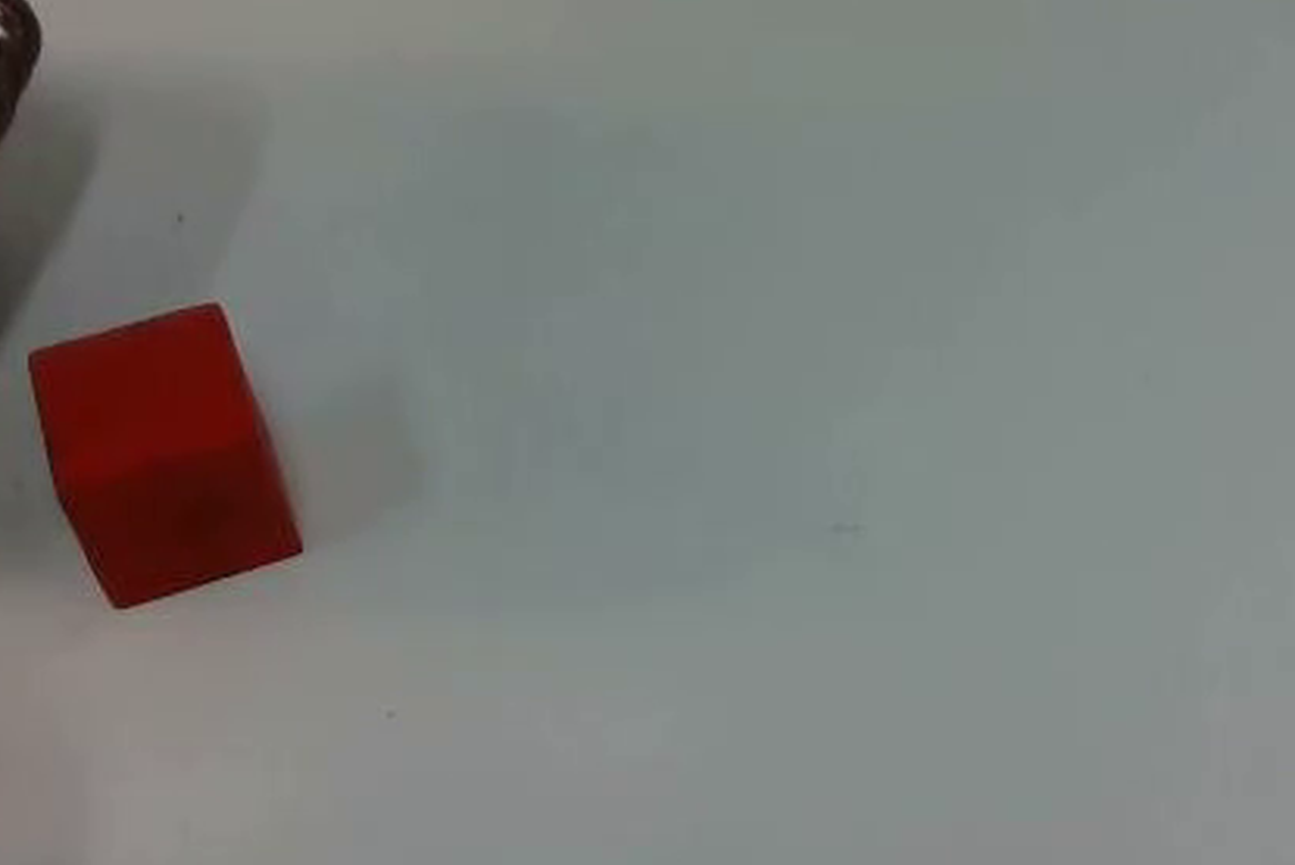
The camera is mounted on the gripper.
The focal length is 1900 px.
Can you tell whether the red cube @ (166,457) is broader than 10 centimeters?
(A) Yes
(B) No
(B) No
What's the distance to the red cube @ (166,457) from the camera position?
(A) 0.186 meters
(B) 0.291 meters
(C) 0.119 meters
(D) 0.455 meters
(D) 0.455 meters
